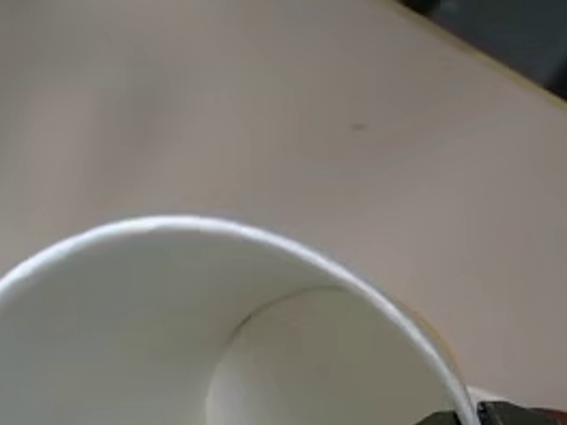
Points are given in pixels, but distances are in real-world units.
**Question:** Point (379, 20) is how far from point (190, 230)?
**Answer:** 0.290 meters.

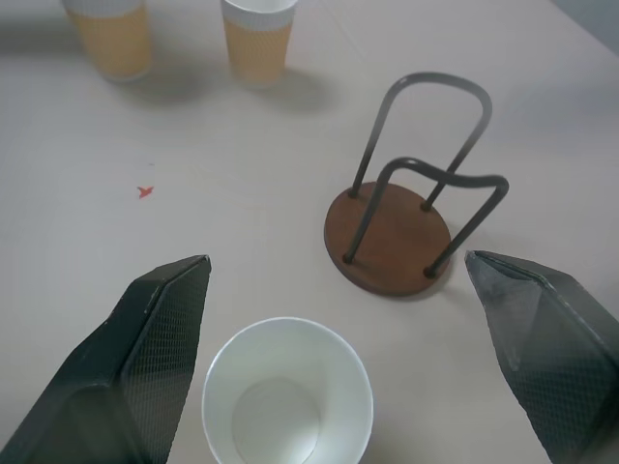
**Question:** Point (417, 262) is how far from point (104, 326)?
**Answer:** 0.257 meters.

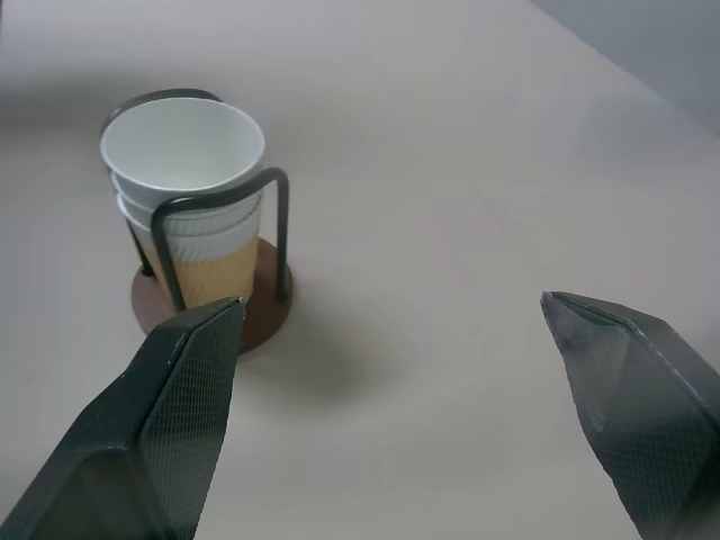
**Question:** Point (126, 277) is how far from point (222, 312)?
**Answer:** 0.241 meters.

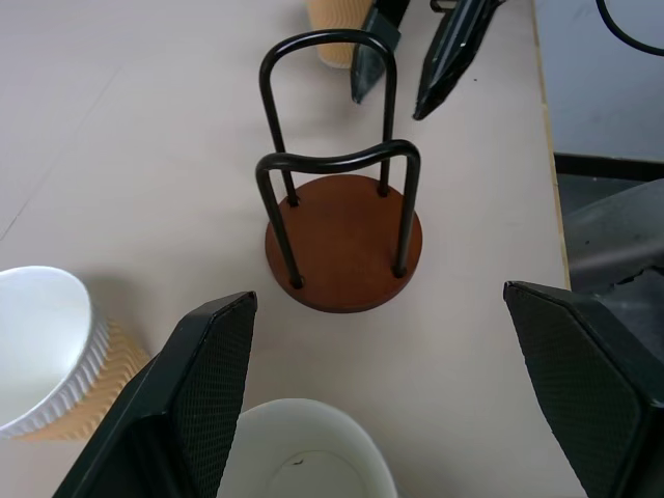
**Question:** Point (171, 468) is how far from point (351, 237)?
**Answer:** 0.193 meters.

